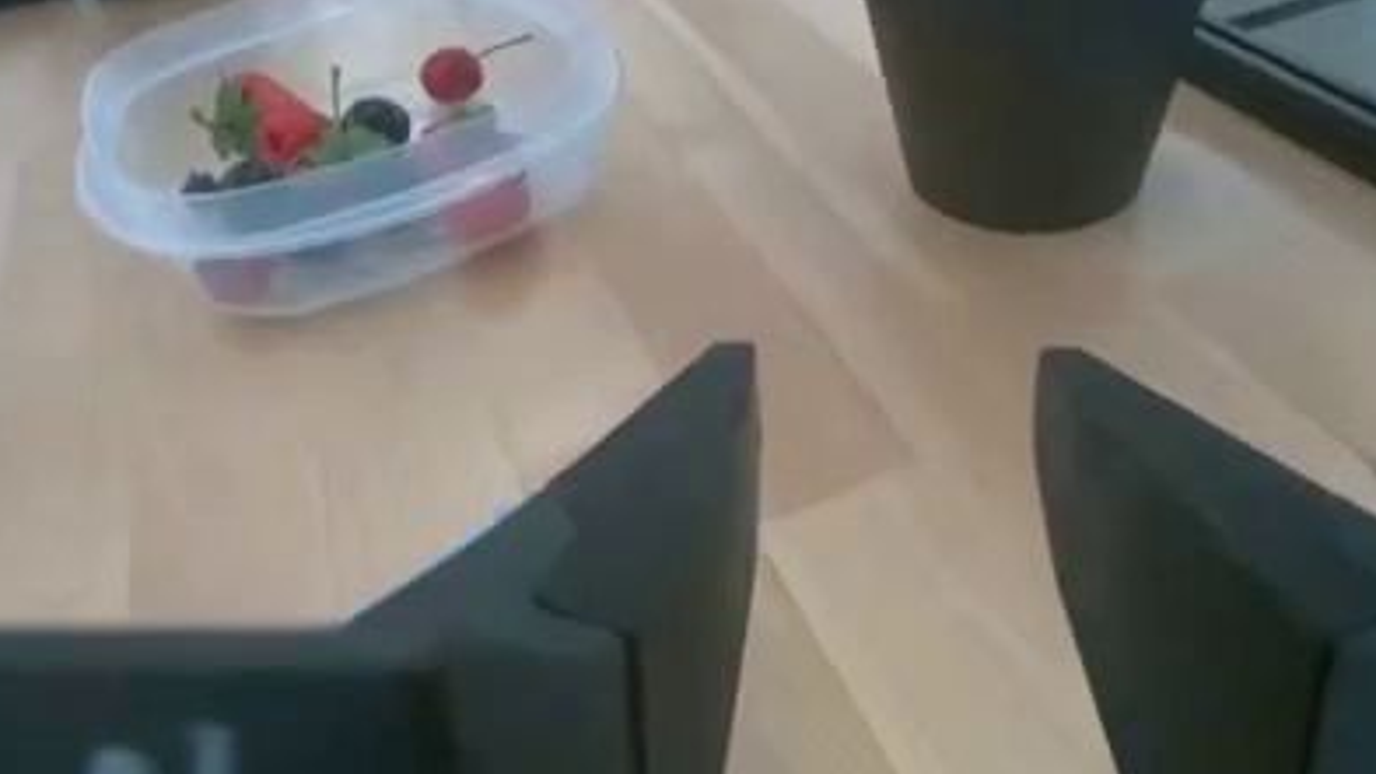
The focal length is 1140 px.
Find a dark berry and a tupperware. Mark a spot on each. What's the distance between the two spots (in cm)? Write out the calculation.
Dark berry: pixel (376, 113), depth ~ 41.2 cm
Tupperware: pixel (323, 236), depth ~ 32.4 cm
Gap in the image plane ~ 4.8 cm
Depth gap = 41.2 - 32.4 = 8.8 cm
Straight-line distance = sqrt(gap in the image plane**2 + depth gap**2) = sqrt(4.8**2 + 8.8**2) = 10.0 cm
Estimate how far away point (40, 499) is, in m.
0.29
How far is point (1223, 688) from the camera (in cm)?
7.5
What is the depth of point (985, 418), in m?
0.29
